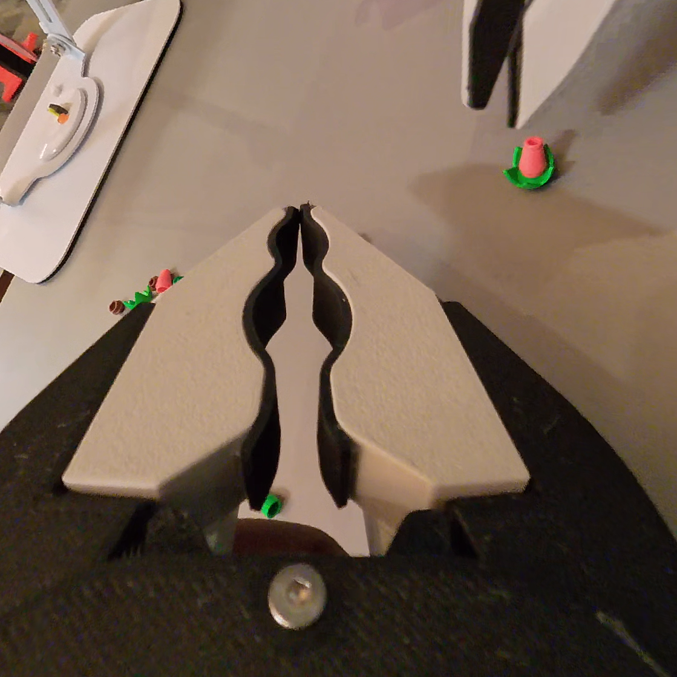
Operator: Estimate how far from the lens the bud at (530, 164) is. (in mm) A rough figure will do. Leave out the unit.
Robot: 145
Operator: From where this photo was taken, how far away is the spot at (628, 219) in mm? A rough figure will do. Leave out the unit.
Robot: 139
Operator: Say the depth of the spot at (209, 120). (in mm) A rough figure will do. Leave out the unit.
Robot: 253
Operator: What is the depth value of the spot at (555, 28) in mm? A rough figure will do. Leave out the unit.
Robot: 106
